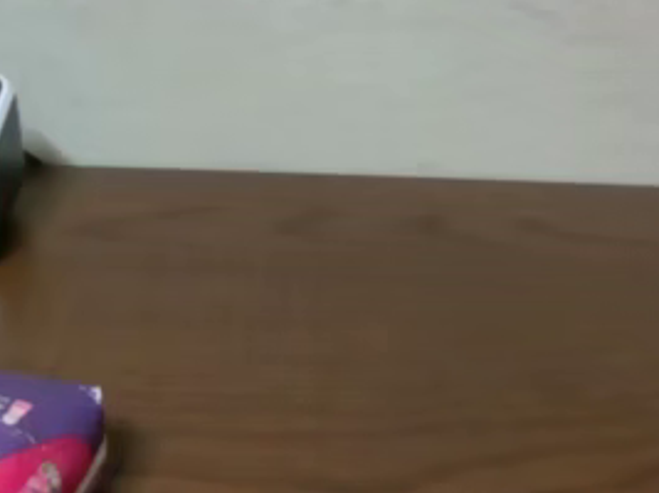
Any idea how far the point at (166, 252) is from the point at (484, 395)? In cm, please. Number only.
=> 21.3
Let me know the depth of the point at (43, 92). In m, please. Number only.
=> 0.574
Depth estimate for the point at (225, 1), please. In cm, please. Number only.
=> 55.1
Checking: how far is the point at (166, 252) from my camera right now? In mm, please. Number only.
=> 485
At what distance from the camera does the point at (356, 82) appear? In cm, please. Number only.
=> 57.9
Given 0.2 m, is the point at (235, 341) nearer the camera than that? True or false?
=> false
